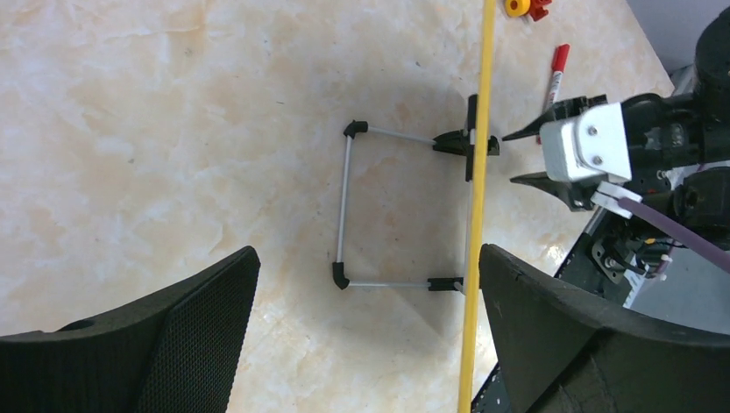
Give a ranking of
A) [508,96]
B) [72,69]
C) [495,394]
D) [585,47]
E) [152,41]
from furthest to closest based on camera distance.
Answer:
[585,47]
[508,96]
[495,394]
[152,41]
[72,69]

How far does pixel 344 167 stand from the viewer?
14.21 inches

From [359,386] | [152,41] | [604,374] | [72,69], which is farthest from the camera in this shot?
[359,386]

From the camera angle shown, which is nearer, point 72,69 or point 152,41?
point 72,69

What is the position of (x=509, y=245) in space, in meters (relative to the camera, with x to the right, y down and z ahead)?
(0.169, 0.046, 0.439)

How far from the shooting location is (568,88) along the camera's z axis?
1.626 ft

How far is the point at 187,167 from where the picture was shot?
30.8cm

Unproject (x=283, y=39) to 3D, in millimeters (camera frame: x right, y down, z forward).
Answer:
(-75, -153, 346)

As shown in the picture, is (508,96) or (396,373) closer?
(396,373)

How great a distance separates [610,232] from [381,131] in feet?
1.147

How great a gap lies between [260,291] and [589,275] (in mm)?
415

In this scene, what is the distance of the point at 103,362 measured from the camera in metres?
0.063

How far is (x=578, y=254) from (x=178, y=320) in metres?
0.510

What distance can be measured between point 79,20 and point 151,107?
78 millimetres

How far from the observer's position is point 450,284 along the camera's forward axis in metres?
0.397

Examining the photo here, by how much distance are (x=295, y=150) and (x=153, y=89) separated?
0.122 m

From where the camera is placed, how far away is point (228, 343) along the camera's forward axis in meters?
0.116

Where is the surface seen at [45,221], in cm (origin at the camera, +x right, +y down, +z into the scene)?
(-22.8, 1.1, 26.9)

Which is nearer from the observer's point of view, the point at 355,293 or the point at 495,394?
the point at 355,293

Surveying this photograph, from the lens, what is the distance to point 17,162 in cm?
26.5

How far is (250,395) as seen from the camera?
0.318 metres

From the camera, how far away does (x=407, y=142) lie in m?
0.392

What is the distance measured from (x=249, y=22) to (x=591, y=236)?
0.478m
